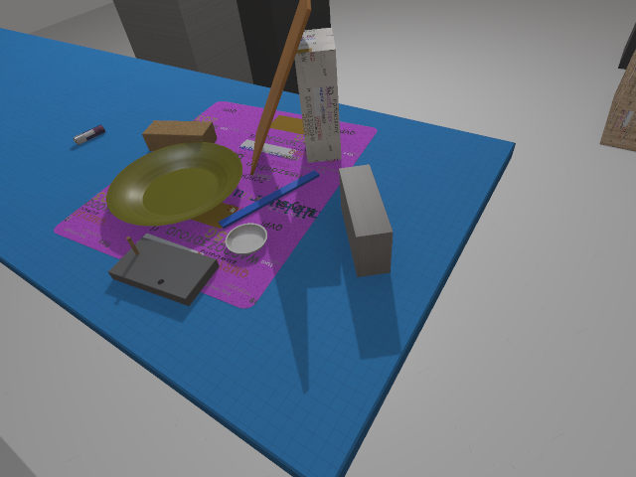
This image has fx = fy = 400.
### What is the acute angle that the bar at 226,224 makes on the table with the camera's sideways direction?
about 38°

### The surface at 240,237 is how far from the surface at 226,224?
about 3.1 centimetres

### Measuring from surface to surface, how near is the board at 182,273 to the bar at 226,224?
about 5.4 centimetres

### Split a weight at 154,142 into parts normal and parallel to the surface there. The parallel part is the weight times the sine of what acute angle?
about 90°

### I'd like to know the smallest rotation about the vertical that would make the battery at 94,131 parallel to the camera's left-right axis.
about 47°

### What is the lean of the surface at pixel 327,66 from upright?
about 0°

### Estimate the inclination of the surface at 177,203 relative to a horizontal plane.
about 0°

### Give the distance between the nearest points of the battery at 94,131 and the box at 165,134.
about 11.0 centimetres

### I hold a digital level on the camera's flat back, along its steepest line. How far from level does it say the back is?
about 45°

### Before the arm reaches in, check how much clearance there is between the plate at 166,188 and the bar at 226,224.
about 1.9 centimetres

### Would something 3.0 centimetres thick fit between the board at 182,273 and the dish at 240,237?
no

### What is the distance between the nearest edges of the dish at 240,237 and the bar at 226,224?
about 1.8 centimetres

